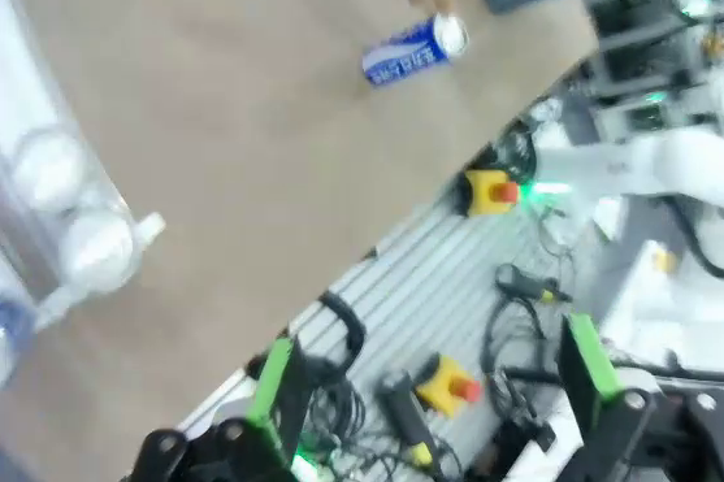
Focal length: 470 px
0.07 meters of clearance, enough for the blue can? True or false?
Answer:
true
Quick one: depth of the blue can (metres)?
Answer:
0.492 meters
